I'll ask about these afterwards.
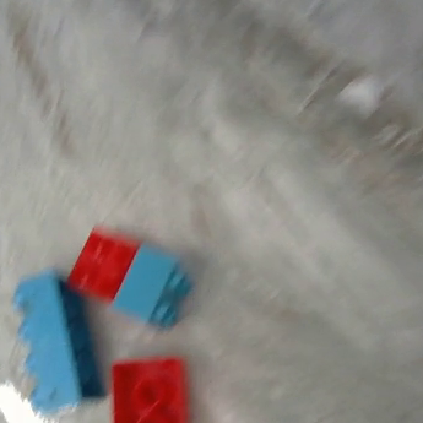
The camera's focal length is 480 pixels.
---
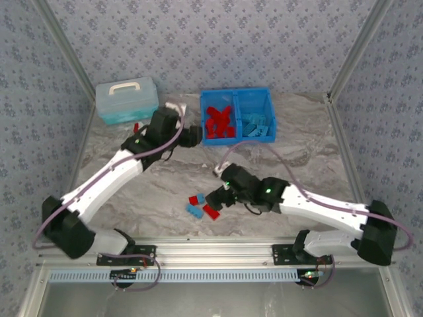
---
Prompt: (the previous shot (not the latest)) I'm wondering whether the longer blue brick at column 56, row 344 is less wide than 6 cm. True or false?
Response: true

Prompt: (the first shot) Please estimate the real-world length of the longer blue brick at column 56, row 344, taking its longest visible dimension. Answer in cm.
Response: 6.3 cm

